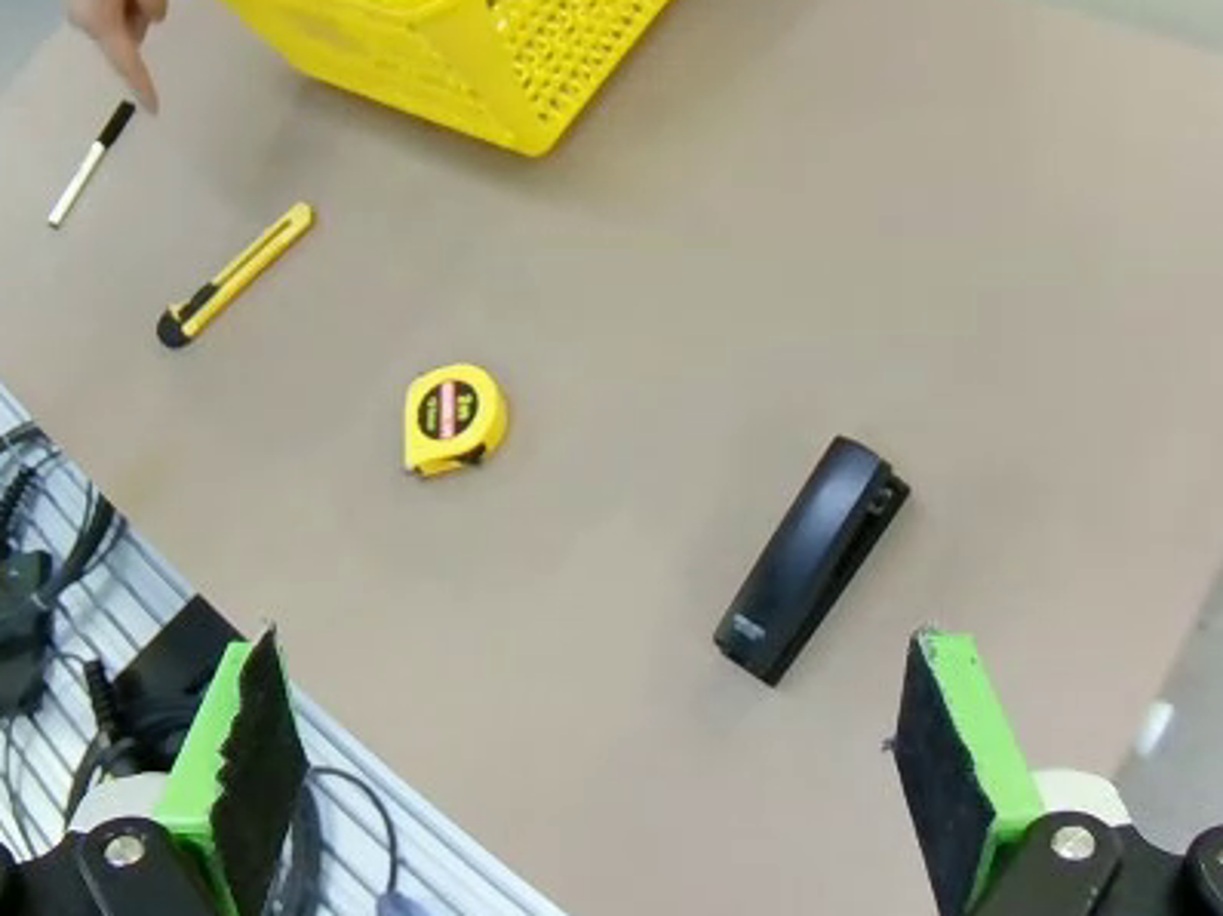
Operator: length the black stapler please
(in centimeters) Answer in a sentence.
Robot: It's about 11.1 cm long.
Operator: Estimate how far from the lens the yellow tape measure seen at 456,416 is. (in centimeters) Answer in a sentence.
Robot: The camera is 63.0 cm from the yellow tape measure seen at 456,416.
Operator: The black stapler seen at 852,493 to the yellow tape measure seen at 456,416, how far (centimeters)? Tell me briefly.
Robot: About 24.0 cm.
